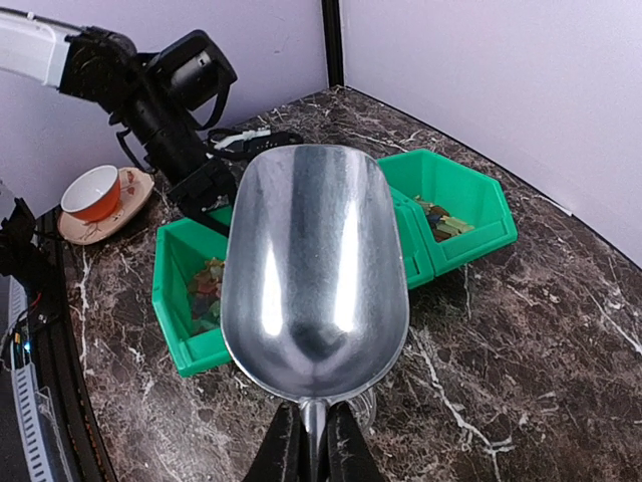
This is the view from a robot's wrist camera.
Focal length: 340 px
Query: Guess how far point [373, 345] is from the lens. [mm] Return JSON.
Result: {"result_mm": 98}
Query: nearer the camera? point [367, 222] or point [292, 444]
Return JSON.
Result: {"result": "point [292, 444]"}
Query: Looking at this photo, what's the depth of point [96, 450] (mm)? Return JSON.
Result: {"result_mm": 285}
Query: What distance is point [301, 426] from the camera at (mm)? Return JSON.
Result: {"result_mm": 80}
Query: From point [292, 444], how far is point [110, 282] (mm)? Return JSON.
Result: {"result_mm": 469}
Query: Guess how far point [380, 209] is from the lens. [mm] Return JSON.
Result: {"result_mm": 123}
